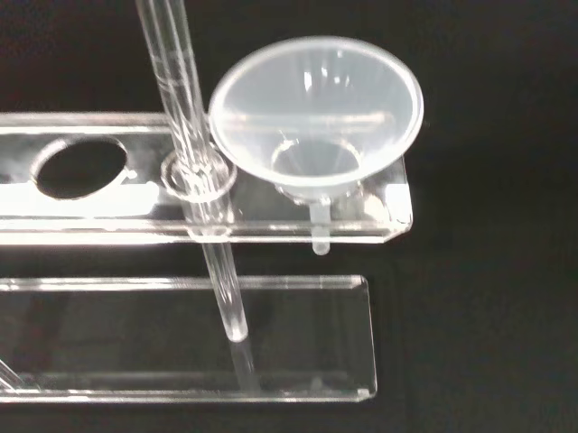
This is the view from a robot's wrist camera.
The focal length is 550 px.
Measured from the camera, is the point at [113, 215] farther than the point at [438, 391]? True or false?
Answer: false
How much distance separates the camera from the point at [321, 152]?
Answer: 10.7 inches
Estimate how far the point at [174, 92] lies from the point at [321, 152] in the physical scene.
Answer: 3.2 inches
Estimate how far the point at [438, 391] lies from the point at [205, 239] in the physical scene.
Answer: 8.7 inches
